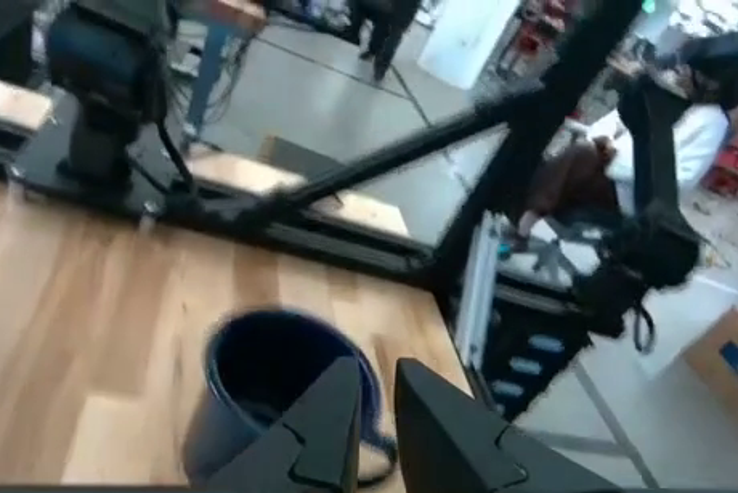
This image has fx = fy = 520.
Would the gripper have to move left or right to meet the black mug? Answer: Left
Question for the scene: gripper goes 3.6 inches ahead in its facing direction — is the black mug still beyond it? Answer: Yep
